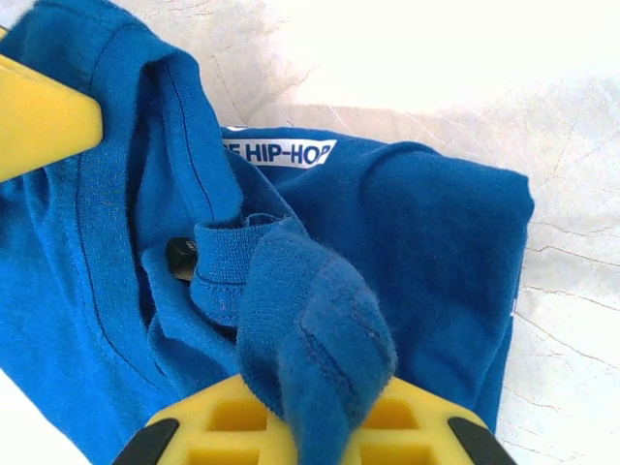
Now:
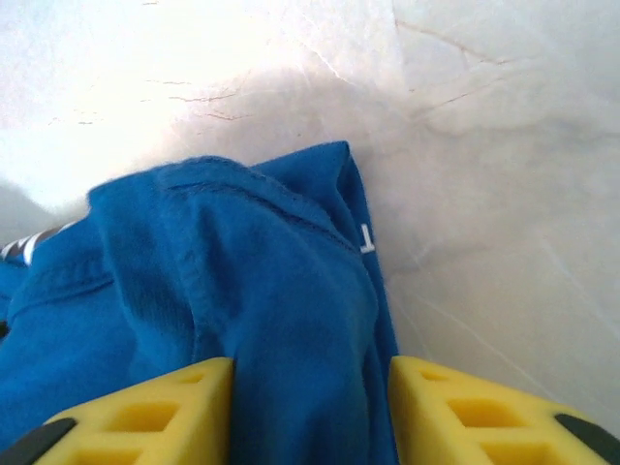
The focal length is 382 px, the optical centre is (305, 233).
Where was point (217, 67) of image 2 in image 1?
out of view
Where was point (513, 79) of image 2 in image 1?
out of view
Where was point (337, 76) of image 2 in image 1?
out of view
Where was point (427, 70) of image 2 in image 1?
out of view
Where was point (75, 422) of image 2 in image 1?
on the gripper
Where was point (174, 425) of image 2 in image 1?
on the gripper
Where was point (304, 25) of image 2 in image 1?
out of view
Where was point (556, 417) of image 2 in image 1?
on the gripper
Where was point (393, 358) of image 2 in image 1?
on the gripper
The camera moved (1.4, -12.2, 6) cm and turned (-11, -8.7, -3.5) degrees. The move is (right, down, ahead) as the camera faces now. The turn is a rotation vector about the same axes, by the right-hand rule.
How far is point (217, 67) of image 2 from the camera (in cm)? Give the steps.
In image 1: out of view, so can't triangulate
Depth ≈ 11.9 cm
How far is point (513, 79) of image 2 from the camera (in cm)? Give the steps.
In image 1: out of view, so can't triangulate
Depth ≈ 8.2 cm
